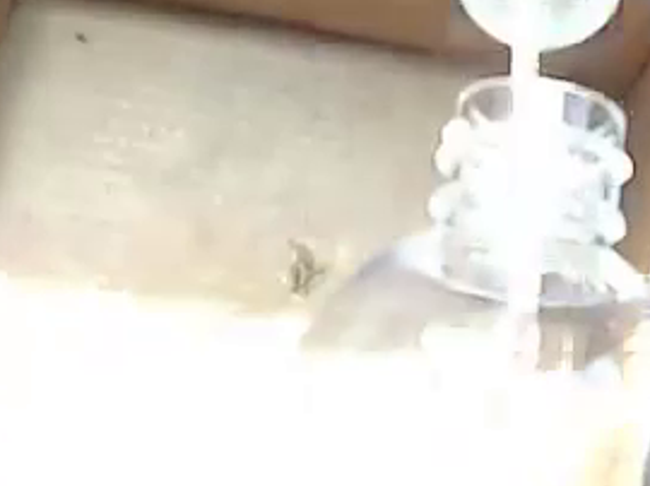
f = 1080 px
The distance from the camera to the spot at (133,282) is 23.8 centimeters.
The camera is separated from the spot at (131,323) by 23.6 centimeters.
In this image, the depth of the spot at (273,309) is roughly 23.3 centimeters.
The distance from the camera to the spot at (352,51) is 24.6 centimeters.
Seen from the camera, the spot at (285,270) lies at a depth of 23.5 centimeters.
